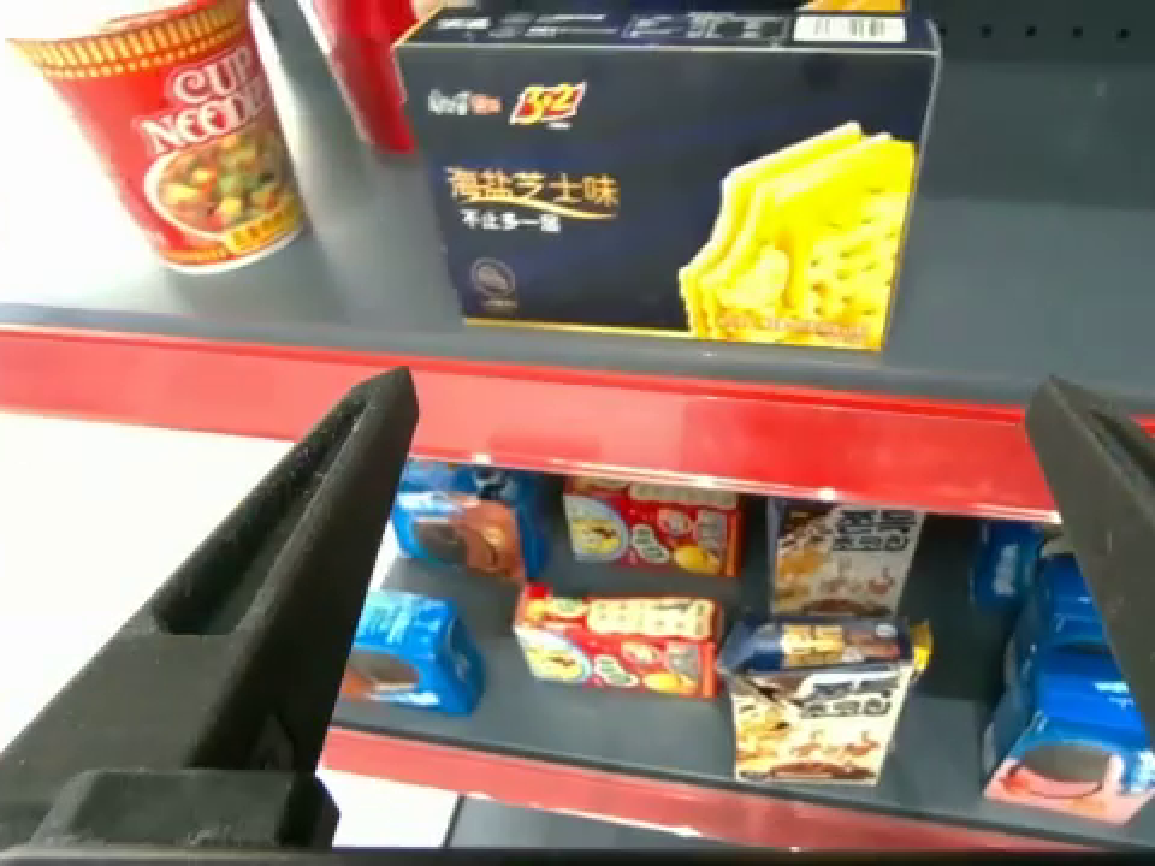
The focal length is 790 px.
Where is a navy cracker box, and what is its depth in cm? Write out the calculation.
Location: (672, 152)
Edge pixels: (426, 169), (914, 181)
Size in the image = √((914 - 426)² + (181 - 169)²) = 488 px
Real size ≈ 15.3 cm
Distance from the camera = focal length · real size / size in the image = 790 · 15.3 / 488 = 24.8 cm
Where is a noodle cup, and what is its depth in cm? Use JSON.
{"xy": [160, 80], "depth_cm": 27.5}
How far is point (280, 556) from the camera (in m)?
0.09
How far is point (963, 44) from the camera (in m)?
0.41
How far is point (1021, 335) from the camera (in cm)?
26.4
